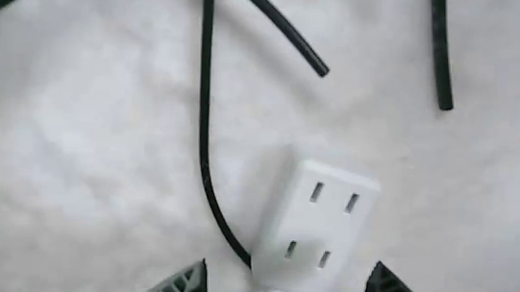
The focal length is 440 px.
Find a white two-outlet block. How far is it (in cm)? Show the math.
Pixel: (312, 227)
Endpoints: (268, 213), (351, 250)
Size in pixels = sqrt((351 - 268)^2 + (250 - 213)^2) = 91 px
Actual size ≈ 3.1 cm
Distance from the camera = focal length * actual size / size in pixels = 440 * 3.1 / 91 = 15.0 cm
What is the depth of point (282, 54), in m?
0.124
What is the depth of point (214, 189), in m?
0.147
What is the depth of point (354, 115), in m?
0.135
